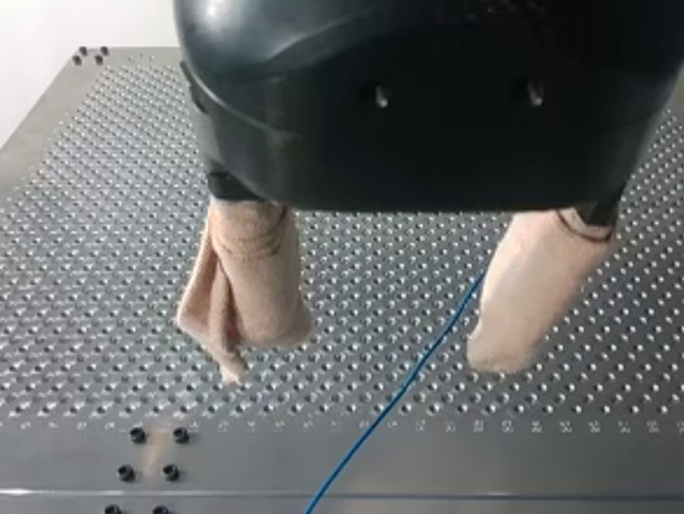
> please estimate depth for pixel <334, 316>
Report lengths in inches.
23.2 inches
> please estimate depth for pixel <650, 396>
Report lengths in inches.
20.3 inches
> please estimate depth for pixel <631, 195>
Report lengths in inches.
27.8 inches
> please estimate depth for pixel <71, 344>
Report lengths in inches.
22.8 inches
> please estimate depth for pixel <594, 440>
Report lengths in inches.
19.2 inches
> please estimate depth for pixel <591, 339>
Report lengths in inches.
22.1 inches
